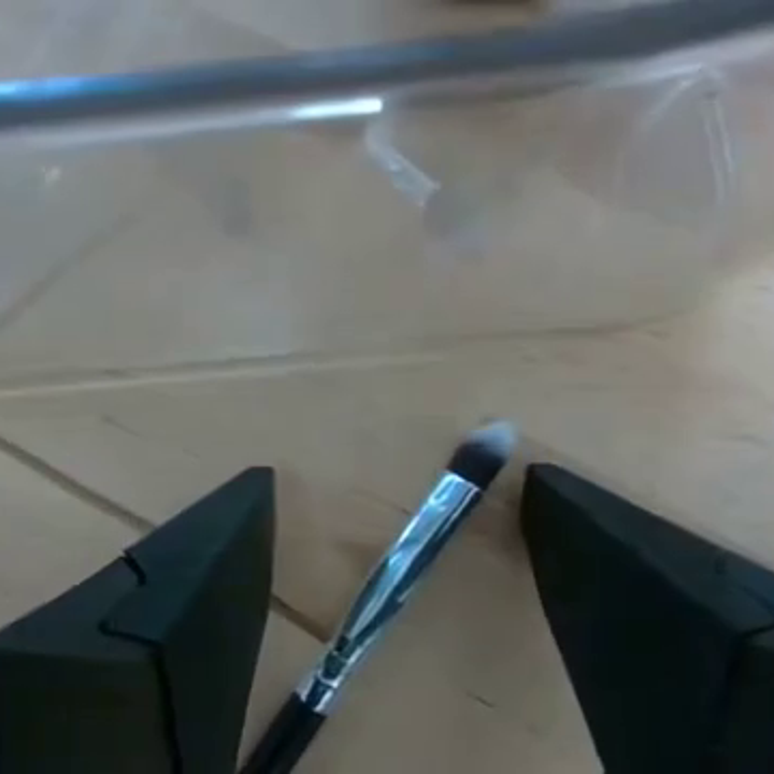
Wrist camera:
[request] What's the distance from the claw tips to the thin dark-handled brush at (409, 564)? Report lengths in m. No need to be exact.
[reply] 0.01
